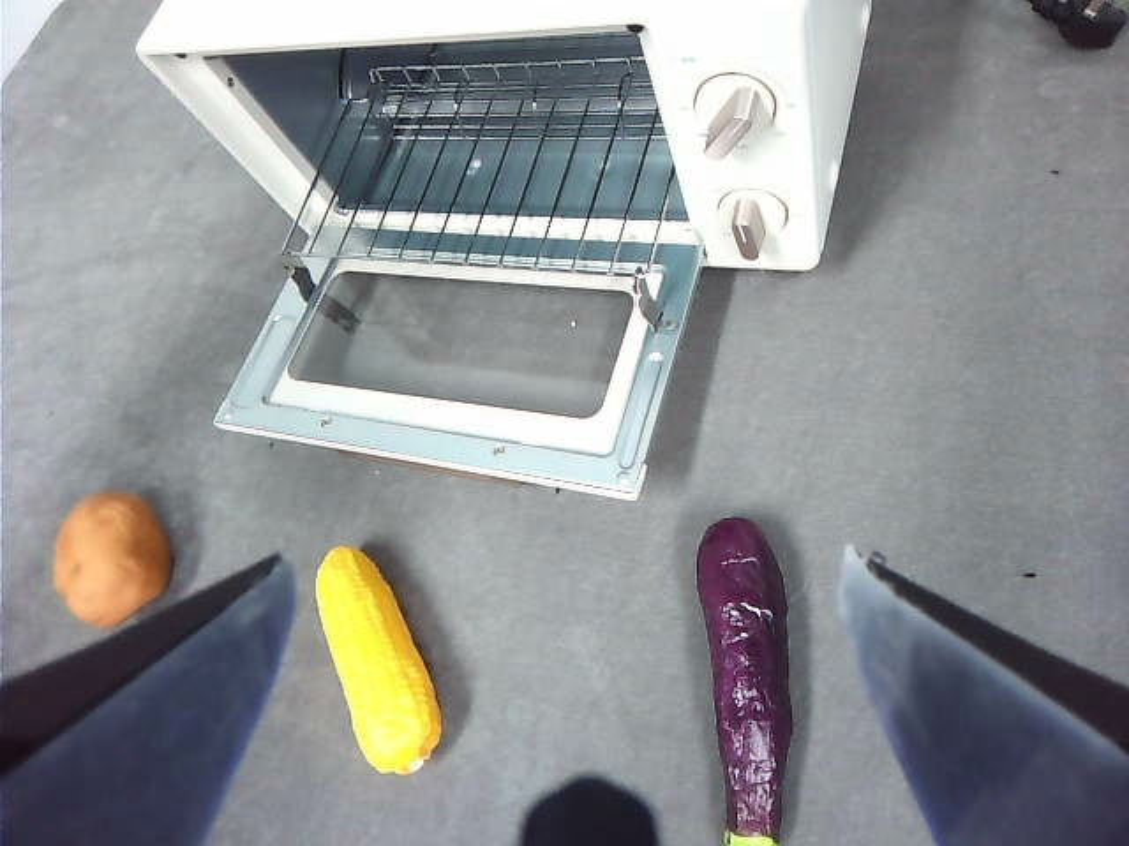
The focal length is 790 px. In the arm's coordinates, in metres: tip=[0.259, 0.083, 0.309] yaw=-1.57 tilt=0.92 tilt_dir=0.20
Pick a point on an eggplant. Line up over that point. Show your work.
Eggplant: pixel (748, 670)
Where the gripper would land: (723, 768)
Gap right in the image ≈ 0.016 m
Gap up in the image ≈ 0.040 m
Image right, in the arm's axes = (cos(yaw), sin(yaw)) = (cos(-1.57), sin(-1.57)) = (0.001, -1.000)
Image up, in the arm's axes = (-sin(yaw), cos(yaw)) = (1.000, 0.001)
Move = gap right · image right + gap up · image up = 0.016 · (0.001, -1.000) + 0.040 · (1.000, 0.001) = (0.040, -0.016) m
New position = tip + move = (0.259, 0.083) + (0.040, -0.016) = (0.299, 0.067) m
Distance to move = √(0.040² + (-0.016)²) = 0.043 m
Lined up to begin with (within 0.02 m)? 0.043 ≥ 0.02, so no
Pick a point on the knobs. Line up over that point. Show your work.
Knobs: pixel (734, 117)
Where the gripper would land: (723, 768)
Gap right in the image ≈ 0.038 m
Gap up in the image ≈ 0.246 m
Image right, in the arm's axes = (cos(yaw), sin(yaw)) = (cos(-1.57), sin(-1.57)) = (0.001, -1.000)
Image up, in the arm's axes = (-sin(yaw), cos(yaw)) = (1.000, 0.001)
Move = gap right · image right + gap up · image up = 0.038 · (0.001, -1.000) + 0.246 · (1.000, 0.001) = (0.246, -0.038) m
New position = tip + move = (0.259, 0.083) + (0.246, -0.038) = (0.505, 0.045) m
Distance to move = √(0.246² + (-0.038)²) = 0.249 m
Lined up to begin with (within 0.02 m)? 0.249 ≥ 0.02, so no
